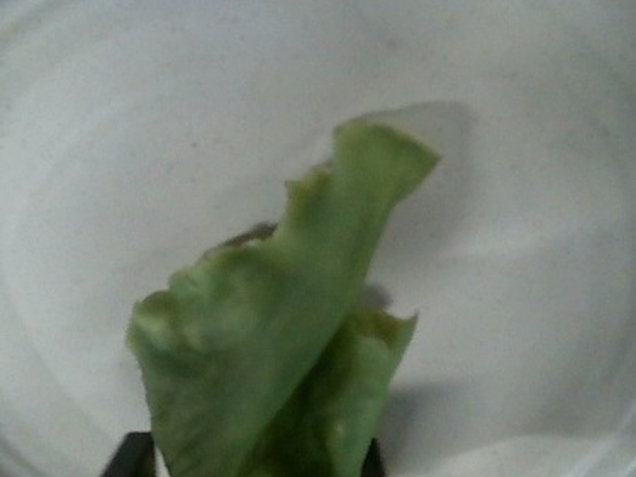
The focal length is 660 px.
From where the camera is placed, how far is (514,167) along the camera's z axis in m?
0.119

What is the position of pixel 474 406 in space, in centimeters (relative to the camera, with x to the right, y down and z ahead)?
(3.5, 3.8, 14.9)

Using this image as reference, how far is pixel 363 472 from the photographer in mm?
137

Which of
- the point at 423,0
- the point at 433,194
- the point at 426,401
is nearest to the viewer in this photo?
the point at 423,0

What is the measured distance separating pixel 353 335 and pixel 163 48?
58 mm

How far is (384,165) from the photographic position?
4.48 inches

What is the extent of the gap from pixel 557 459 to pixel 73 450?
116 mm

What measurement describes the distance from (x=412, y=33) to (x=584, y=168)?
0.040 metres

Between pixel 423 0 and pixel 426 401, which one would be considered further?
pixel 426 401

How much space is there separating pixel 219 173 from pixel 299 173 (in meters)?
0.015

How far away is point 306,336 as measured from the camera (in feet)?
0.365

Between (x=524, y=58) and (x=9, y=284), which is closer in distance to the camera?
(x=524, y=58)

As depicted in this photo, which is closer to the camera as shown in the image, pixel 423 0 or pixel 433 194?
pixel 423 0

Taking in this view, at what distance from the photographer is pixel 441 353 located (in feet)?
0.464

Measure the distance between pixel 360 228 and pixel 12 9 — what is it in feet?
0.221

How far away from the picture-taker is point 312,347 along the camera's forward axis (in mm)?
112

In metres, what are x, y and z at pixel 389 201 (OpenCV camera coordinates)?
(0.012, -0.007, 0.116)

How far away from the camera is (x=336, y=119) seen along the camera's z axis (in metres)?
0.116

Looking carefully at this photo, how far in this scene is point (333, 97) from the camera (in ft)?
0.373

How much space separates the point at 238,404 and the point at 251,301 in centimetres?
1.8

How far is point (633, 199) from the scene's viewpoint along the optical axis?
0.119 meters

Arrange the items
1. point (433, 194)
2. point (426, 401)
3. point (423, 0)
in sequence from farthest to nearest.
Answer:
point (426, 401), point (433, 194), point (423, 0)

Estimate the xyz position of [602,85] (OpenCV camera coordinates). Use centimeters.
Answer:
(4.5, -2.4, 10.6)
